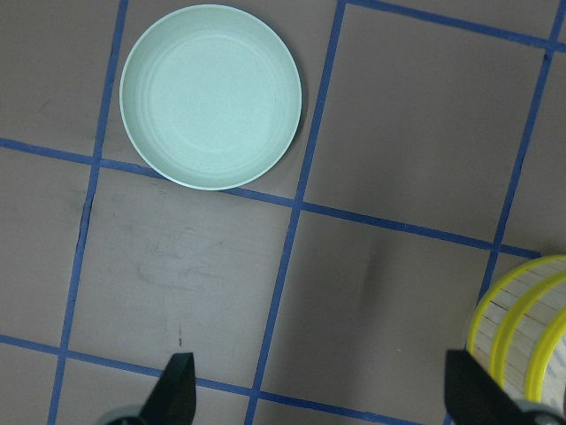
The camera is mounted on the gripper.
* **wrist image vertical delta from the gripper axis to the plate near (210,96):** Up: 16 cm.
* **L/R of the plate near (210,96) w.r.t. gripper:** Left.
* **fingers to the plate near (210,96) forward along the approach axis:** 33 cm.
